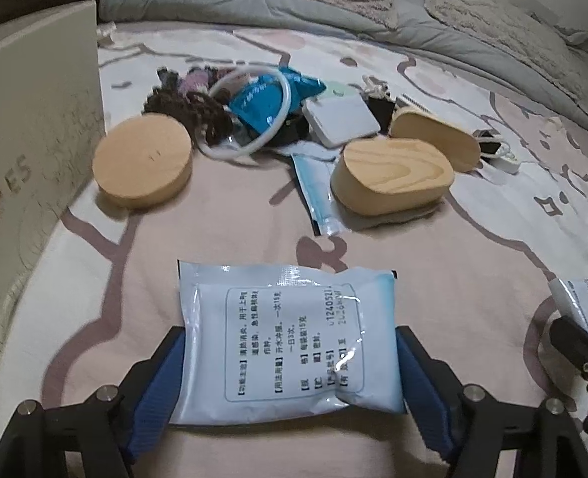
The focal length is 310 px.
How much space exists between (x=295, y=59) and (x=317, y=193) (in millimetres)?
275

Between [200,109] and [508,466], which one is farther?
[200,109]

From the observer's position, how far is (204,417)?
3.56 inches

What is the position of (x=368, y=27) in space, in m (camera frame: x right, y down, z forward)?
(0.181, -0.510, 0.596)

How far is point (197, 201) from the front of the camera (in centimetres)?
17.8

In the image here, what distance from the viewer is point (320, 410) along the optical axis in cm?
9.4

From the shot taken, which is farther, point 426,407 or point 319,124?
point 319,124

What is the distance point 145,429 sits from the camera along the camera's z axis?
65 mm

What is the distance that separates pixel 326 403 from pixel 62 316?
0.126 metres

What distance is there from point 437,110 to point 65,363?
0.424m

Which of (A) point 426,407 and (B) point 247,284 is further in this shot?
(B) point 247,284

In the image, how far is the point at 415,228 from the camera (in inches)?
7.30

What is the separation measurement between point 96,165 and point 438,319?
0.714 ft

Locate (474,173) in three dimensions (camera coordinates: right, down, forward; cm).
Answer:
(17.0, -6.4, 24.9)

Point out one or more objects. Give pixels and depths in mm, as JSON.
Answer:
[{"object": "round wooden lid", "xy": [143, 161], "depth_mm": 168}, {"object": "white case", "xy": [340, 123], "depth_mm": 224}, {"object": "pale blue medicine sachet", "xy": [291, 338], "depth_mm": 107}]

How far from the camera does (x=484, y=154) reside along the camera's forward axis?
240mm

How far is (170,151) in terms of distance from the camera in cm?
17.4

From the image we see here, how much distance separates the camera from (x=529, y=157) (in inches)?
11.92
